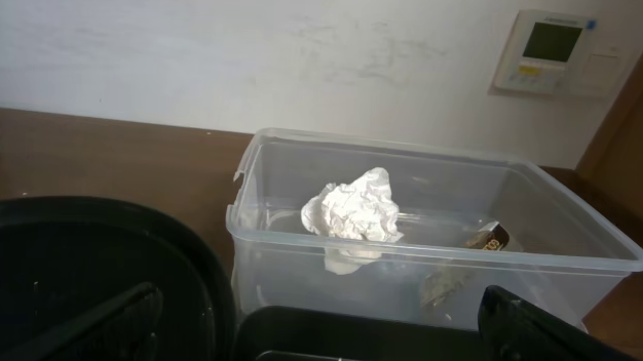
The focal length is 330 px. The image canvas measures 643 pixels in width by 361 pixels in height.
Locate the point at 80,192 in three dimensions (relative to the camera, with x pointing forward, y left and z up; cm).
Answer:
(40.2, 29.5, -1.4)

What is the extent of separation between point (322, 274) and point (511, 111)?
1.774 ft

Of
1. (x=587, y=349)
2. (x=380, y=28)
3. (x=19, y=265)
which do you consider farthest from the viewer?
(x=380, y=28)

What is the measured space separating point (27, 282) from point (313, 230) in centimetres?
25.4

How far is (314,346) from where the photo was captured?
0.26 metres

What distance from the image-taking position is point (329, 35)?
0.54 m

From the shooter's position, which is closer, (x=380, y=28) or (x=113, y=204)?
(x=113, y=204)

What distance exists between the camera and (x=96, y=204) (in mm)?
350

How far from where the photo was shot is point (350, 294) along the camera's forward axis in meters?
0.25

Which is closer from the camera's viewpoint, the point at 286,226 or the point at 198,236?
the point at 198,236

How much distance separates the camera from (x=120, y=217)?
1.149ft

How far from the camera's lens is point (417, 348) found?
25.6 cm

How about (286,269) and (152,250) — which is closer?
(286,269)

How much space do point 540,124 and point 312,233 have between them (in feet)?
1.72

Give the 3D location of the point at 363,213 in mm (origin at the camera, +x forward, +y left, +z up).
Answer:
(325, -40, -32)

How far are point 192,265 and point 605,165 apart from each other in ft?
2.37

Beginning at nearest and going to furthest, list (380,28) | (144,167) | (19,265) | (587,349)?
(587,349)
(19,265)
(144,167)
(380,28)

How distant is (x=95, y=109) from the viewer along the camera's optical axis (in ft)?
1.93

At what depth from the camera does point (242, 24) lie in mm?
526

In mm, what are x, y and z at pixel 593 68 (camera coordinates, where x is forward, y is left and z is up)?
(558, -457, 189)

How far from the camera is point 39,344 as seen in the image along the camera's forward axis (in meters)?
0.06

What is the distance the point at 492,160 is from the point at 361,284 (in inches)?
9.99

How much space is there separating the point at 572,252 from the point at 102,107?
715 mm
